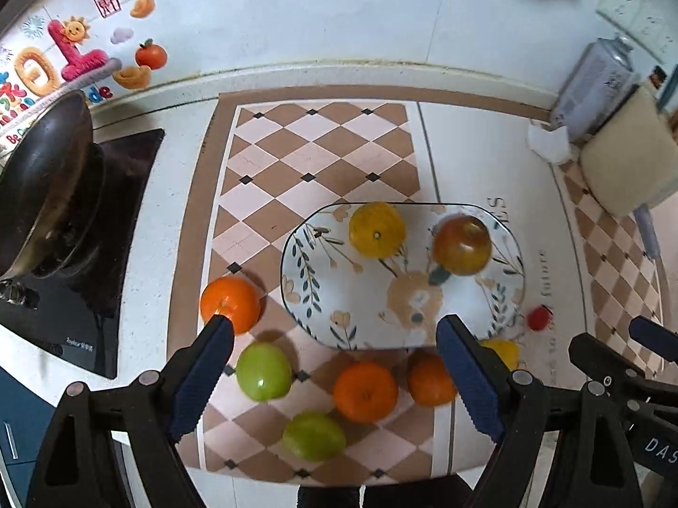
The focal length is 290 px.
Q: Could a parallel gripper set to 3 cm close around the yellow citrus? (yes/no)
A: no
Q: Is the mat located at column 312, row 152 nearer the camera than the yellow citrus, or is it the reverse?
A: the yellow citrus
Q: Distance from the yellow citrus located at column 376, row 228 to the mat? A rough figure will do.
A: 17 cm
